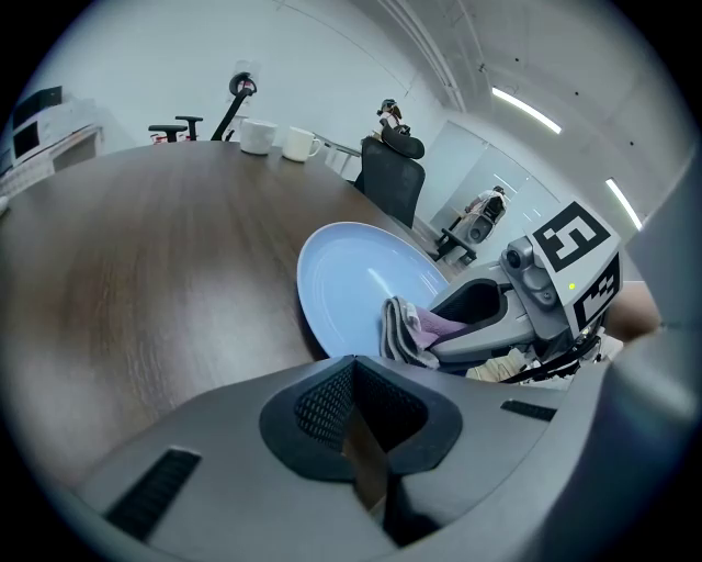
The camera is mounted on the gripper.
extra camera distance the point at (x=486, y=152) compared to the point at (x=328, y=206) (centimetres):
228
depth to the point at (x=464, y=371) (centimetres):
15
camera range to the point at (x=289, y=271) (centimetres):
18
